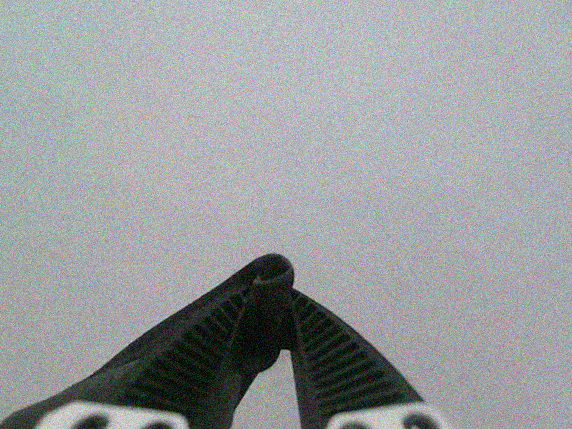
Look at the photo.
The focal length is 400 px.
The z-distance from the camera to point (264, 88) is 386 millimeters.
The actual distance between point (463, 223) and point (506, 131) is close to 94 millimeters.
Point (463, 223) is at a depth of 379 millimeters.
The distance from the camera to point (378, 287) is 381 millimeters.
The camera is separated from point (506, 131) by 378 millimeters.
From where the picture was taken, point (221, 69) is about 387 millimeters away.
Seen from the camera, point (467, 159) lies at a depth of 379 millimeters.
